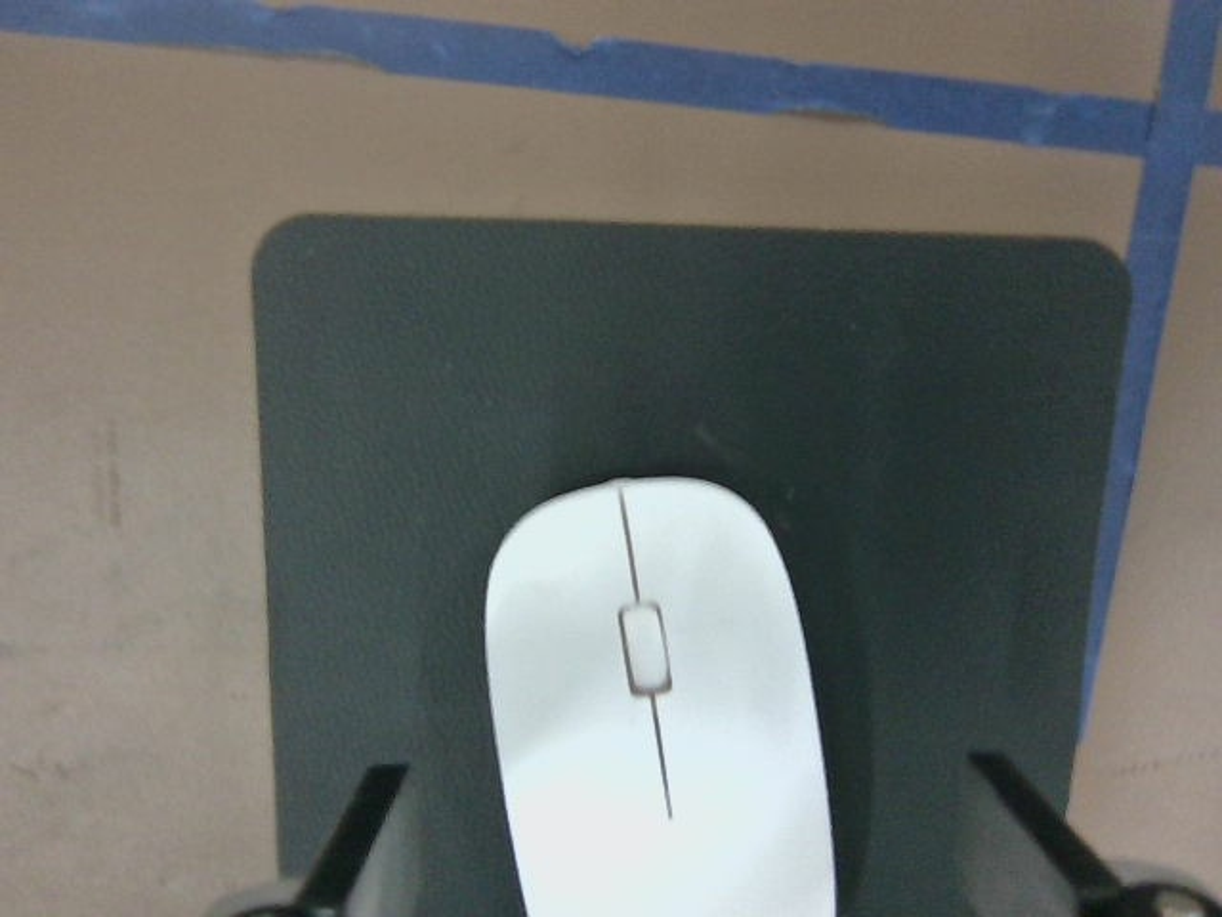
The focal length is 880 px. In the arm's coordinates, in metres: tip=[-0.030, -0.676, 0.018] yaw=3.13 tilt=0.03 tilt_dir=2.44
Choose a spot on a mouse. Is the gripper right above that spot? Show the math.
Mouse: pixel (650, 690)
Where the gripper would land: (682, 784)
Error right in the picture ≈ -0.006 m
Error up in the picture ≈ 0.018 m
Picture right, in the arm's axes = (cos(yaw), sin(yaw)) = (cos(3.13), sin(3.13)) = (-1.000, 0.012)
Picture up, in the arm's axes = (-sin(yaw), cos(yaw)) = (-0.012, -1.000)
Move = error right * picture right + error up * picture up = -0.006 * (-1.000, 0.012) + 0.018 * (-0.012, -1.000) = (0.006, -0.018) m
New position = tip + move = (-0.030, -0.676) + (0.006, -0.018) = (-0.024, -0.694) m
Distance to move = sqrt(0.006^2 + (-0.018)^2) = 0.019 m
Lined up (within 0.02 m)? 0.019 < 0.02, so yes
